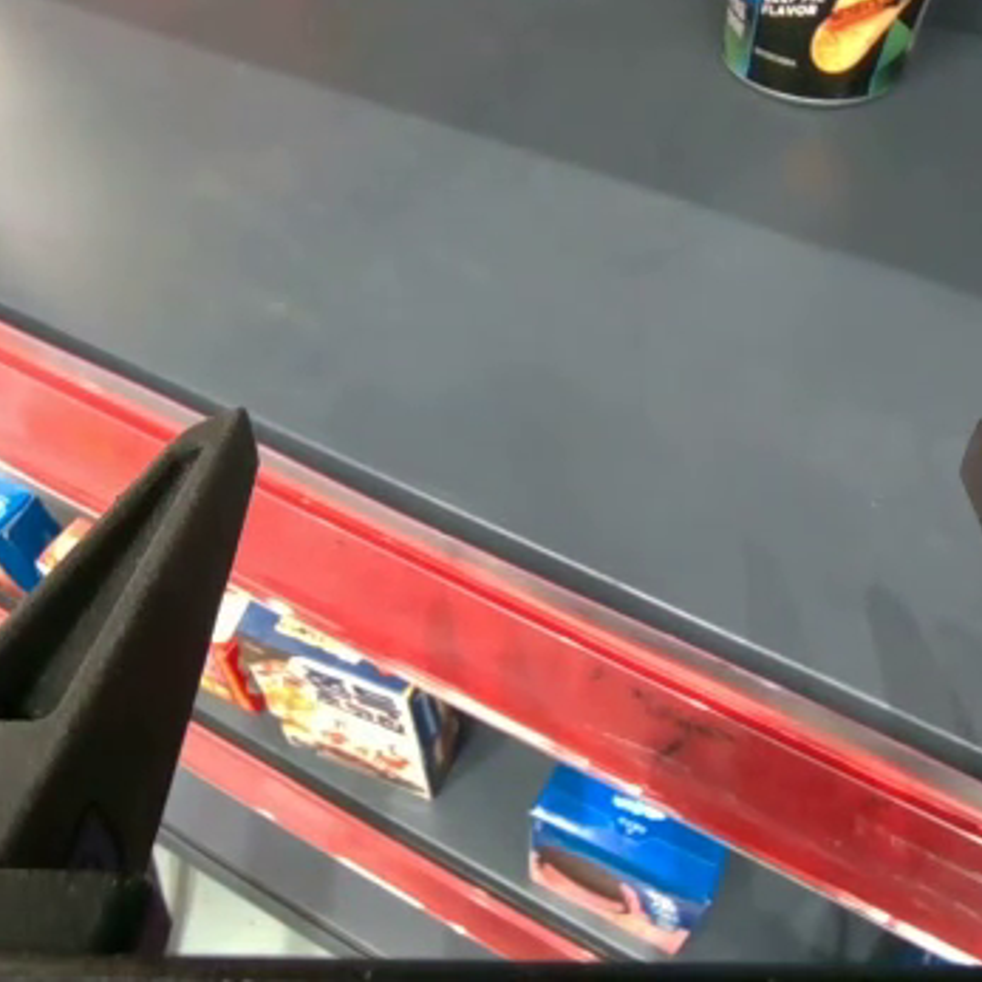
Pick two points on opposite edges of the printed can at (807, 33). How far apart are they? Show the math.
True size ≈ 6.9 cm
Edge pixels: (725, 33), (915, 33)
Size in the image = 915 − 725 = 190 px
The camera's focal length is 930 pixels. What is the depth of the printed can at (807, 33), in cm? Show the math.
Distance = focal length × true size / size in the image = 930 × 6.9 / 190 = 33.8 cm
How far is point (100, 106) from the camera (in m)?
0.33
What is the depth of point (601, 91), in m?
0.35
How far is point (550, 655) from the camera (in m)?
0.22
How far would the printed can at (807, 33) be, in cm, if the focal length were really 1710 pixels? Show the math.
Distance = focal length × true size / size in the image = 1710 × 6.9 / 190 = 62.1 cm
